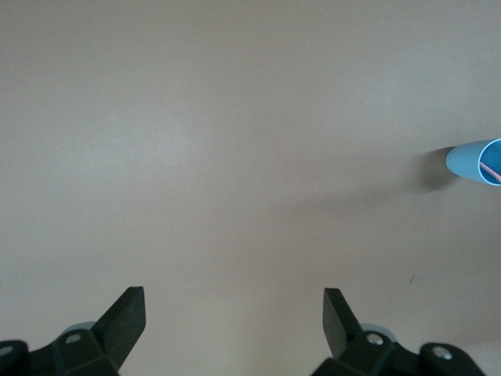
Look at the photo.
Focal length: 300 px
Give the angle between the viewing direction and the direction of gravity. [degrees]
7

